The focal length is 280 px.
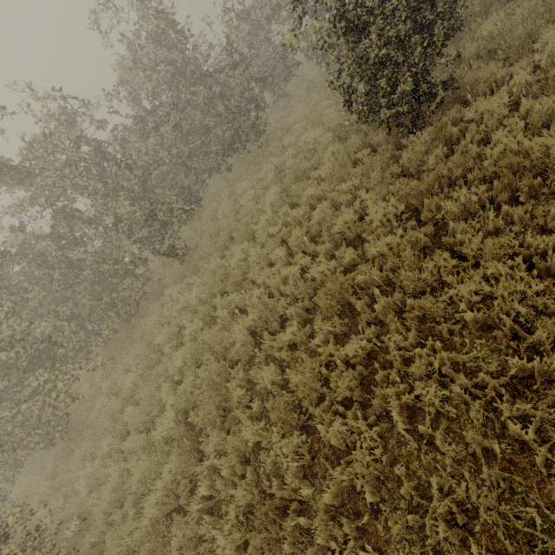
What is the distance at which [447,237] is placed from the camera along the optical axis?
14.4ft

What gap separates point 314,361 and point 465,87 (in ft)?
22.4

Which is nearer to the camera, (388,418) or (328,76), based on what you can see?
(388,418)

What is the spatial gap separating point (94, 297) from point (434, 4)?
12.3m

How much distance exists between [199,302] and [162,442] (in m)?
3.69

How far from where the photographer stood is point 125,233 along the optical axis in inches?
376

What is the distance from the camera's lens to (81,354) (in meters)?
9.43

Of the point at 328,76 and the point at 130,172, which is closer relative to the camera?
the point at 130,172

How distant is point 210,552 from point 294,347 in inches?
132

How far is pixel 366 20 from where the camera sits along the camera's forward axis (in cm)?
508

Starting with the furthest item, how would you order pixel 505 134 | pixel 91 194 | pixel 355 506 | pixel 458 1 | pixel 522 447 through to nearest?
pixel 91 194 → pixel 458 1 → pixel 505 134 → pixel 355 506 → pixel 522 447

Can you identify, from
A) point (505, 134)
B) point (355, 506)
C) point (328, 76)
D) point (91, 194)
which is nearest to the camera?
point (355, 506)

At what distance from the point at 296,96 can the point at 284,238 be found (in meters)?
10.3

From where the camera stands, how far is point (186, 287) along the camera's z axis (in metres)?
9.59

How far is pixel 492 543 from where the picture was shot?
266cm

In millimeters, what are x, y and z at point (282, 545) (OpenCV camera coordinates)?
(59, 3327, 3451)

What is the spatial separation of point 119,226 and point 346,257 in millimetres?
7475

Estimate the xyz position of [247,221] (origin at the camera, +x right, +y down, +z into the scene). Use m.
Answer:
(-0.98, -1.84, 9.11)

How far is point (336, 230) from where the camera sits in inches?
230

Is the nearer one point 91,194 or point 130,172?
point 91,194

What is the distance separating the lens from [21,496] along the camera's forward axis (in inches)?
309

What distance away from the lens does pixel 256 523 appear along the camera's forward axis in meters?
3.61

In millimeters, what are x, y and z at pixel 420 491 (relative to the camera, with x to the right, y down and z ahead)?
(1641, 2458, 3191)
